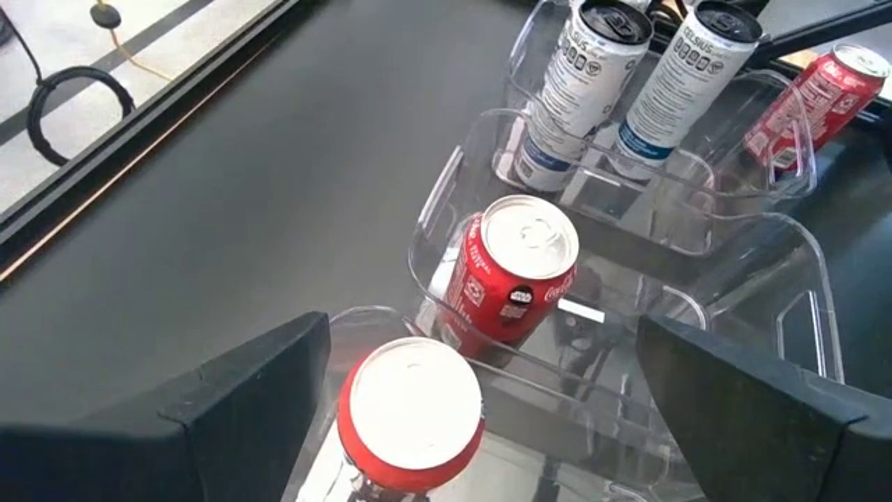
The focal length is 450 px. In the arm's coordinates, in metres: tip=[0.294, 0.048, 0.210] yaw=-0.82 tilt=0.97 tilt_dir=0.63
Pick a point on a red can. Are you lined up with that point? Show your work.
Red can: at (411, 416)
Where the gripper would land if lowered vertically: (437, 428)
Offset right in the picture ≈ -0.011 m
Offset up in the picture ≈ 0.005 m
Picture right, in the arm's axes = (cos(yaw), sin(yaw)) = (cos(-0.82), sin(-0.82)) = (0.682, -0.731)
Picture up, in the arm's axes = (-sin(yaw), cos(yaw)) = (0.731, 0.682)
Move = offset right × picture right + offset up × picture up = -0.011 × (0.682, -0.731) + 0.005 × (0.731, 0.682) = (-0.004, 0.011) m
Target = tip + move = (0.294, 0.048) + (-0.004, 0.011) = (0.290, 0.059) m
Distance to move = √((-0.004)² + 0.011²) = 0.012 m
Lined up (within 0.02 m)? 0.012 < 0.02, so yes
